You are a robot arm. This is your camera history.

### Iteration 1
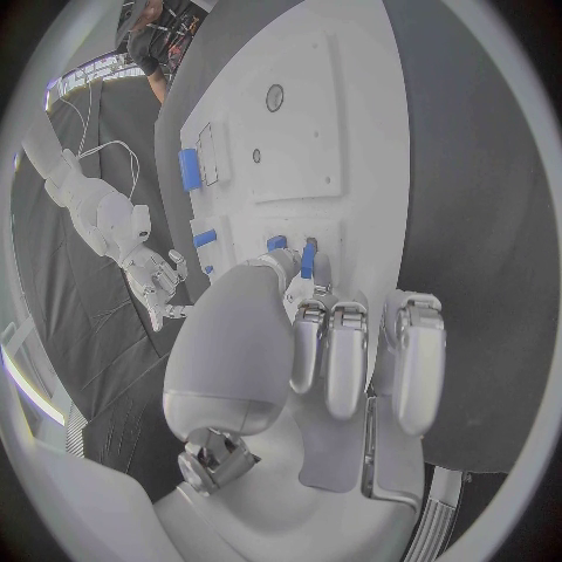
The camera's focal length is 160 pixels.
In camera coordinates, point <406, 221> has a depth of 0.097 m.
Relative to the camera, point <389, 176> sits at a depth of 0.090 m.
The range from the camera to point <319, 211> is 0.138 m.
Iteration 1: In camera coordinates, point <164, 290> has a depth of 0.265 m.
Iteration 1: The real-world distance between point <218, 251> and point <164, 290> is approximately 0.137 m.

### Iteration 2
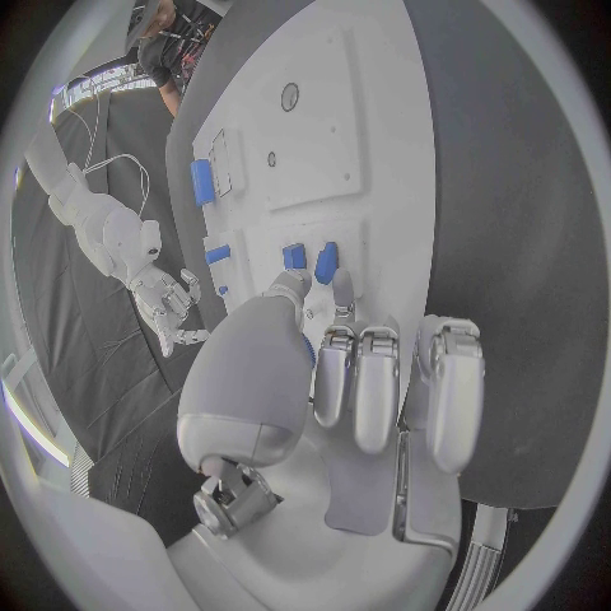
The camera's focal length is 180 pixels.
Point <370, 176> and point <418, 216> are 0.042 m apart.

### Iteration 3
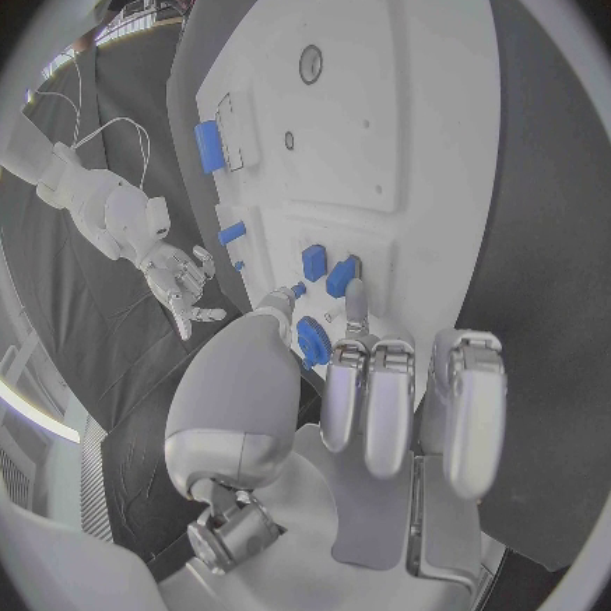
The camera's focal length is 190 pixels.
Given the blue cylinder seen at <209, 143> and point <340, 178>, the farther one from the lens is the blue cylinder seen at <209, 143>.
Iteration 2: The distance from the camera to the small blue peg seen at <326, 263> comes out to 0.131 m.
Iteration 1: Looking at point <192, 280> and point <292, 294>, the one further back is point <192, 280>.
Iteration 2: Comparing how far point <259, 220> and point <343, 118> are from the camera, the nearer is point <343, 118>.
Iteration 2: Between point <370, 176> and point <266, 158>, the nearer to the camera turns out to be point <370, 176>.
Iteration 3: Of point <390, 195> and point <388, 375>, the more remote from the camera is point <390, 195>.
